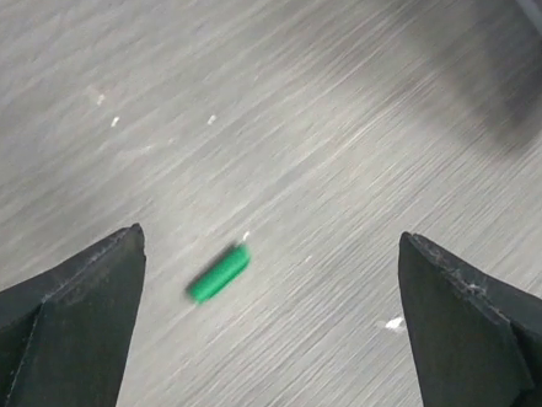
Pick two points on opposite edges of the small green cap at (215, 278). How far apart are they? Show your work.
Physical span ≈ 4.3 cm
Endpoints: (193, 299), (248, 249)
Span in pixels = √((248 - 193)² + (299 - 249)²) = 74 px
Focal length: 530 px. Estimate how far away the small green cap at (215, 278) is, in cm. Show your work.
Depth = focal length · physical span / span in pixels = 530 · 4.3 / 74 = 30.8 cm
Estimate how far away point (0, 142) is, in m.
0.276
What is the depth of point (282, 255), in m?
0.337
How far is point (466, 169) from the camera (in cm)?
39.3
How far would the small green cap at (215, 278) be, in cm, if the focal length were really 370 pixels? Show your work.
Depth = focal length · physical span / span in pixels = 370 · 4.3 / 74 = 21.5 cm
